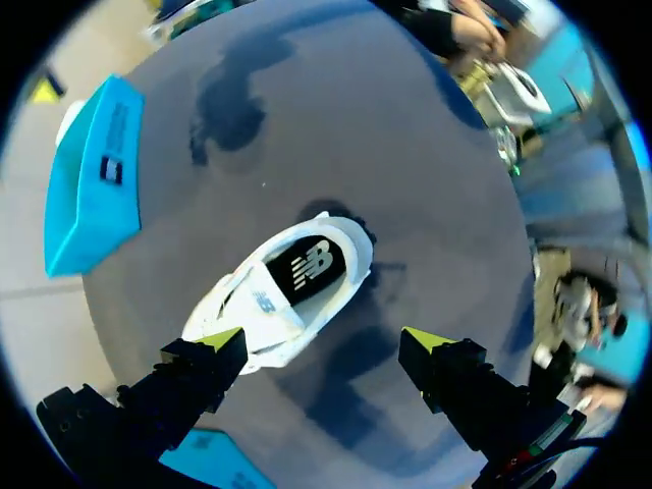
From the camera, how far is the point at (308,85) (millimetres)? 272 mm
How far does the point at (387,364) lie from the point of view of this shot (millimetres)? 263 mm
How far back from the lens is the point at (419,188) (millimetres)? 266 mm
What's the camera depth reading for the point at (307,381) (millimetres)? 265 mm
Could you estimate how far the point at (333,273) is from the camera (millimetres)? 225 mm
Tell me the distance from the camera to the point at (303,208). I need it in millimetres. 269 mm
